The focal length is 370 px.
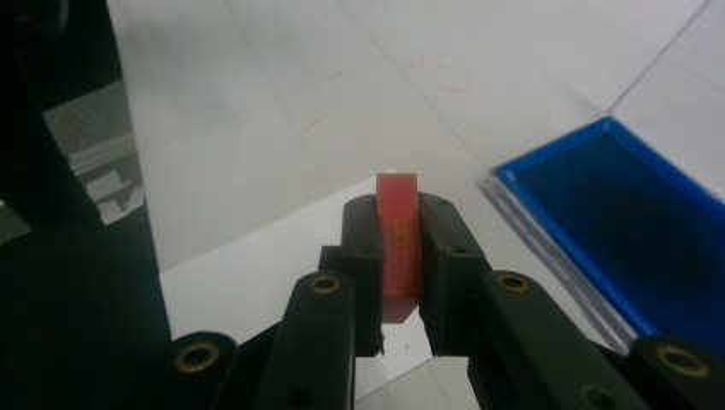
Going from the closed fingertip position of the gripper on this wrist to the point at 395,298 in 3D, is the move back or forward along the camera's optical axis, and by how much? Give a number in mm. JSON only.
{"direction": "back", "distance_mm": 25}

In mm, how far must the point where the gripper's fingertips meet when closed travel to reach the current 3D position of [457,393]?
99

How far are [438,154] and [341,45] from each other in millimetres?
138

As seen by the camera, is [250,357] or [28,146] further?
[28,146]

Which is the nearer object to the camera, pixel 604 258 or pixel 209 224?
pixel 604 258

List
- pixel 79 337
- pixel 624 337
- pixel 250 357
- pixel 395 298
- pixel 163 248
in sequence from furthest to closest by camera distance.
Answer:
pixel 163 248 → pixel 79 337 → pixel 624 337 → pixel 395 298 → pixel 250 357

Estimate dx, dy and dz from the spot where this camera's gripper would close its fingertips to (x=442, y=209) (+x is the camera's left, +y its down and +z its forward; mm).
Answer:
(-12, -5, -16)

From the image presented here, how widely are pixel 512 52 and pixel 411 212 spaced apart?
0.244 meters

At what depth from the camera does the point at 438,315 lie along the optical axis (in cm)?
7.7

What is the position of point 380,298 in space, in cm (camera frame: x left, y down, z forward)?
(-0.4, 2.0, 7.9)

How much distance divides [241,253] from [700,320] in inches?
8.64

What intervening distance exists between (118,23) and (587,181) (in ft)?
1.362

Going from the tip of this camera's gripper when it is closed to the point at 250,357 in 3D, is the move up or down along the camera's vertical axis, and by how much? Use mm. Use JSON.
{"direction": "down", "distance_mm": 19}

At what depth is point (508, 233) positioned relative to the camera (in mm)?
203

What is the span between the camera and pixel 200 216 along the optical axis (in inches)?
8.95

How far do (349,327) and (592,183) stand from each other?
0.189m

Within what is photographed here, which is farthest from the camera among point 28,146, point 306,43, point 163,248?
point 28,146

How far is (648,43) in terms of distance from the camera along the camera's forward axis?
276 millimetres

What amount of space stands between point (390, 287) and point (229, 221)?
0.161 meters

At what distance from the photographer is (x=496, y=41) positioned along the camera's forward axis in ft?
0.956

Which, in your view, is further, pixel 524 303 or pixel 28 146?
pixel 28 146

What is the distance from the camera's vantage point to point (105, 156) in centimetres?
118.8

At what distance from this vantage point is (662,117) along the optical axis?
23.7cm

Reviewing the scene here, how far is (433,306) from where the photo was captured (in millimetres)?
80

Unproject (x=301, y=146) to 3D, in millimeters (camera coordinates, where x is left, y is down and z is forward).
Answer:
(40, -39, 251)

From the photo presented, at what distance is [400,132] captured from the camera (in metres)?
0.250

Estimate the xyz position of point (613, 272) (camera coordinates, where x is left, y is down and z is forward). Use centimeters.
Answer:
(-11.6, 3.2, 17.1)
